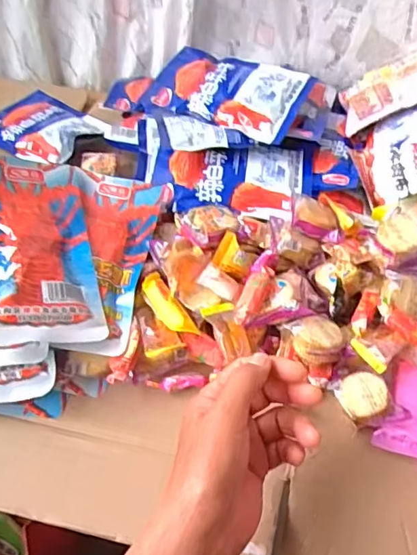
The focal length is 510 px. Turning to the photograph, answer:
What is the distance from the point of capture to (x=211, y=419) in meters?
0.310

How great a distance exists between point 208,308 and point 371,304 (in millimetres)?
147

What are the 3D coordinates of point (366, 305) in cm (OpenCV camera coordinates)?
(14.0, 2.6, 45.7)

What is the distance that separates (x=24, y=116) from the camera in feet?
2.230

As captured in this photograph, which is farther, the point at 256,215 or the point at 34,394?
the point at 256,215

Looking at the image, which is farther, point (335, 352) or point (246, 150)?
point (246, 150)

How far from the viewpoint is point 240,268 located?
18.67 inches

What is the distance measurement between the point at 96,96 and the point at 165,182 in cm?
27.0

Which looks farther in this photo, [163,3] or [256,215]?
[163,3]

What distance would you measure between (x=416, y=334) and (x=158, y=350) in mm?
221

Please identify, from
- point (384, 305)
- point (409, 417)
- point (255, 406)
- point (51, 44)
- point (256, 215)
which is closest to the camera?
point (255, 406)

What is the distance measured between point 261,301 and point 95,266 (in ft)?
0.496

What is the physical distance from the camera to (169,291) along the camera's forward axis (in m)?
0.451

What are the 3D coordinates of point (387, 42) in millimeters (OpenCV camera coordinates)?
(220, -289, 642)

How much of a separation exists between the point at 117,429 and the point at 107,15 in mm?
539

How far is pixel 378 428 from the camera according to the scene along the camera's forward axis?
1.357 ft

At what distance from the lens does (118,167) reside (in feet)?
2.010

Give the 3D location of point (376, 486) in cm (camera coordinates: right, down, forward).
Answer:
(13.0, 16.1, 39.3)

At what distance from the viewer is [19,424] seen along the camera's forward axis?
0.410 meters

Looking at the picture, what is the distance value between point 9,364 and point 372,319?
0.312 meters

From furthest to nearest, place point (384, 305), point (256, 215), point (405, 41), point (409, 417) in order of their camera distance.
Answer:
point (405, 41)
point (256, 215)
point (384, 305)
point (409, 417)

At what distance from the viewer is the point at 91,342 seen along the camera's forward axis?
16.68 inches

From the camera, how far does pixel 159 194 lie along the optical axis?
54.2 centimetres
